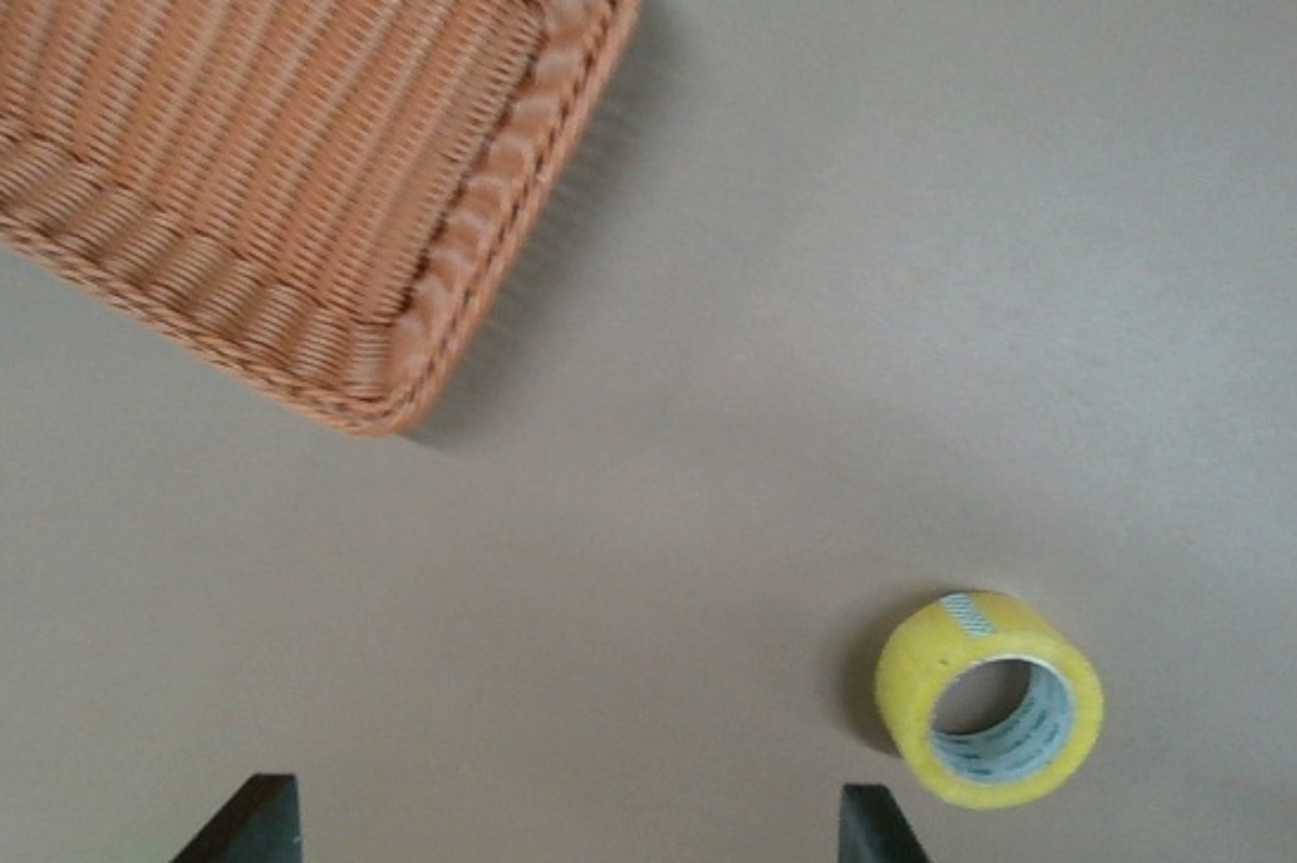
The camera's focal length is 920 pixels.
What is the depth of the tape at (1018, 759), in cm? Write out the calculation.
Actual size: about 12.1 cm
Opposite edges: (905, 621), (1064, 781)
Size in pixels = sqrt((1064 - 905)^2 + (781 - 621)^2) = 226 px
Distance from the camera = focal length * actual size / size in pixels = 920 * 12.1 / 226 = 49.3 cm
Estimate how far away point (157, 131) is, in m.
0.43
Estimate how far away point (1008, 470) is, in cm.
50.2
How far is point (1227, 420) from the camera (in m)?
0.50
